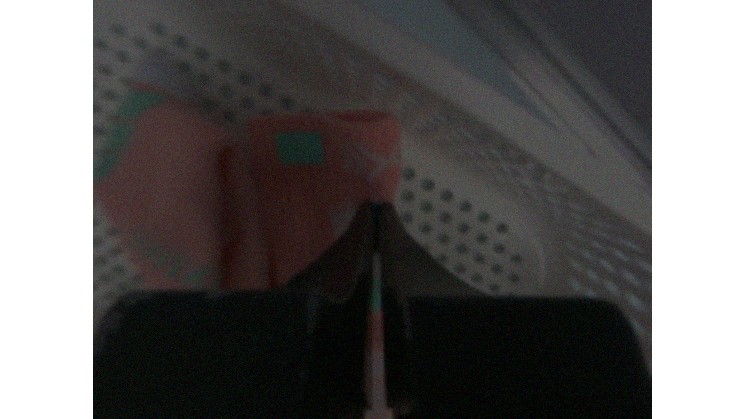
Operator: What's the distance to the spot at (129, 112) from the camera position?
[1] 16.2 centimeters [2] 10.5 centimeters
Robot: 1
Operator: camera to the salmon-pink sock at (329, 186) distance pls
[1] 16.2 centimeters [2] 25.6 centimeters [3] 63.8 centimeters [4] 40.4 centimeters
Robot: 1
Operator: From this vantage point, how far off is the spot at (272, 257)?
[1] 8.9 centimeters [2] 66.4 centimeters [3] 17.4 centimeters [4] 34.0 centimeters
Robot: 3
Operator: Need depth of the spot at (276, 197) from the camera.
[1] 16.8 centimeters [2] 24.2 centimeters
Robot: 1
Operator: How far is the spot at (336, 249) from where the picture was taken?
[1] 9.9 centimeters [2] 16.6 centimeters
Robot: 1
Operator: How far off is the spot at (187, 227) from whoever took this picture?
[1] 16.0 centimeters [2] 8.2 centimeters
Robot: 1
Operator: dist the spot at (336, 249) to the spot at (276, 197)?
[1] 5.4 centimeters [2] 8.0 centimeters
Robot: 2
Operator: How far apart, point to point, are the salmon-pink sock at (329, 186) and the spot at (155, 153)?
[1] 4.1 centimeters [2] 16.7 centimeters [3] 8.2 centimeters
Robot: 3
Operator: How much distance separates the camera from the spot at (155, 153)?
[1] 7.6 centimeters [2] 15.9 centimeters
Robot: 2
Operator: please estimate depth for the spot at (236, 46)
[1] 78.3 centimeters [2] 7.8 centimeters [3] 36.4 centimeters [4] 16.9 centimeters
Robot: 4
